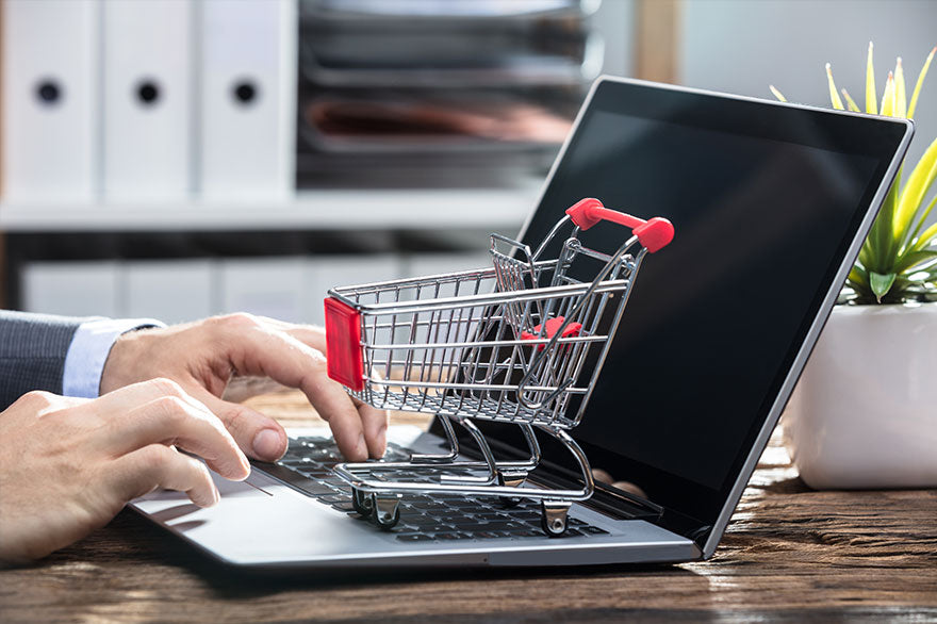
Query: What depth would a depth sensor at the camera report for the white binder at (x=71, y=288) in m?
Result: 1.501m
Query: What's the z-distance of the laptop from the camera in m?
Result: 0.731m
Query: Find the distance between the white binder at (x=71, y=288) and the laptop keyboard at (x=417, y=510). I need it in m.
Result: 0.886m
